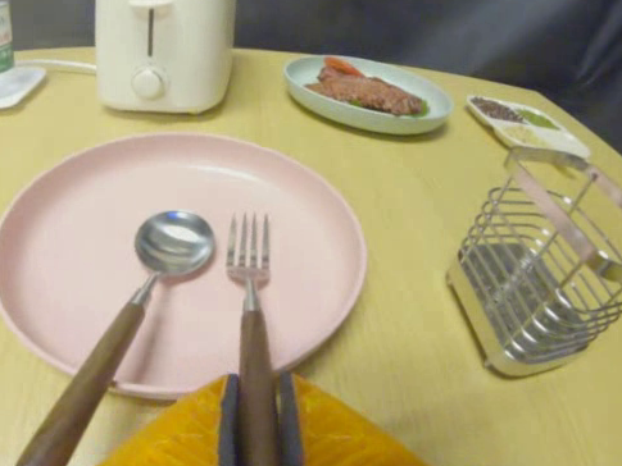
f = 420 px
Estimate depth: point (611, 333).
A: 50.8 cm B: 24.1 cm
B
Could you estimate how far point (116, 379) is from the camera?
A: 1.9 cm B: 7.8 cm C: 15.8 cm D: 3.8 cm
C
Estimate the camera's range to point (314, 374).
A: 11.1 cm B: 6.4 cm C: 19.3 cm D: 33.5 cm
C
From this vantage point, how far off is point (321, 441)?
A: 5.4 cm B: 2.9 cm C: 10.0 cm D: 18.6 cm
C
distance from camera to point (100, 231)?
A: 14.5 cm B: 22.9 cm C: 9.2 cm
B
